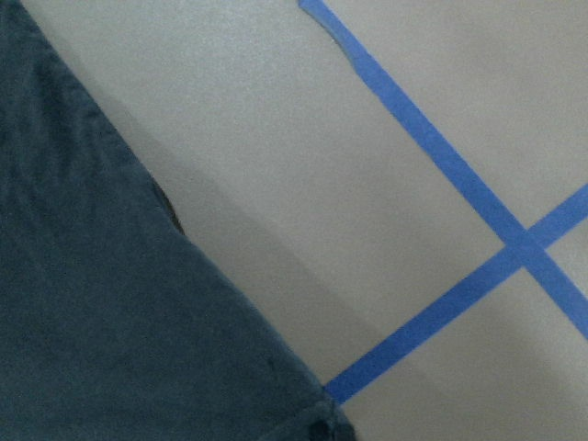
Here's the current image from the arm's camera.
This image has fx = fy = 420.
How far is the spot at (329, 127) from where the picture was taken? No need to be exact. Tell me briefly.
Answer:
I'd say 186 mm.
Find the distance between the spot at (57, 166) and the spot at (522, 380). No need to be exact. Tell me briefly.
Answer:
Roughly 218 mm.
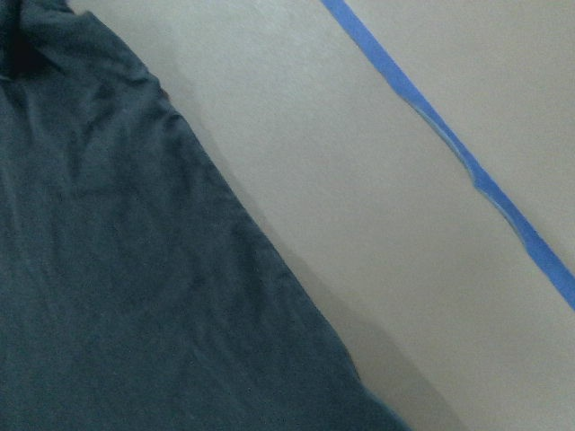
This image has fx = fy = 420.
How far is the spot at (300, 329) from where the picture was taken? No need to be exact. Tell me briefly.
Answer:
I'd say 215 mm.
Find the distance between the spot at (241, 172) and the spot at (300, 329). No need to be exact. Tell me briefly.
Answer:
Roughly 92 mm.
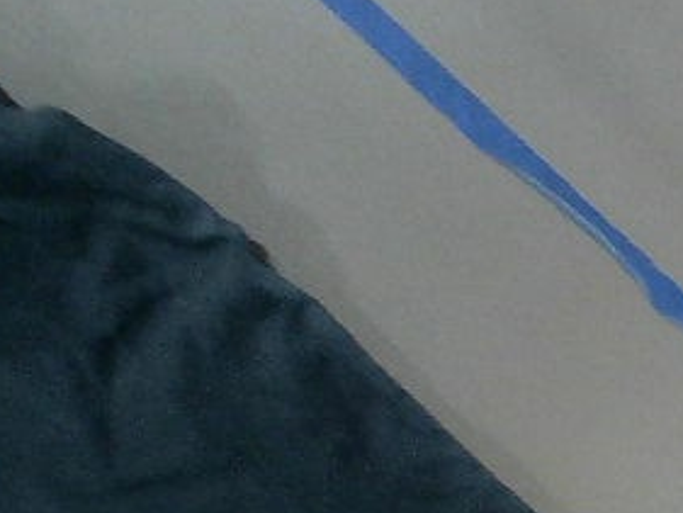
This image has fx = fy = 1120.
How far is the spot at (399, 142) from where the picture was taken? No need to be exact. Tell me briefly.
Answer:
I'd say 315 mm.
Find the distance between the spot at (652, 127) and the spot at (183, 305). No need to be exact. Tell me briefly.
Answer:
Roughly 138 mm.
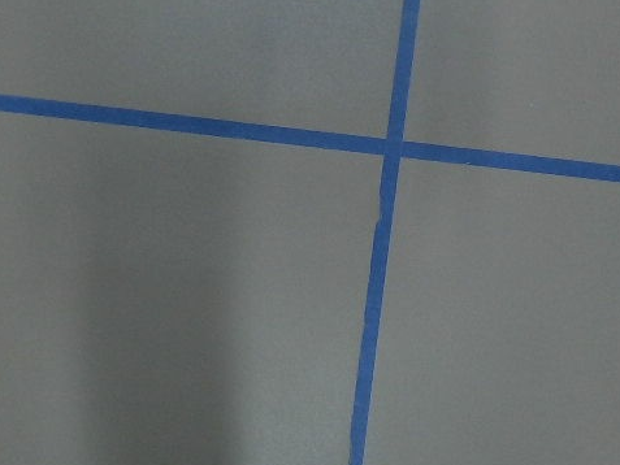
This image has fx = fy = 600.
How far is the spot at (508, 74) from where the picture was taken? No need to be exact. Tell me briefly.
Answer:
I'd say 368 mm.
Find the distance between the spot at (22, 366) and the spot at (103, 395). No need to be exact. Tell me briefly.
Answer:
Roughly 52 mm.
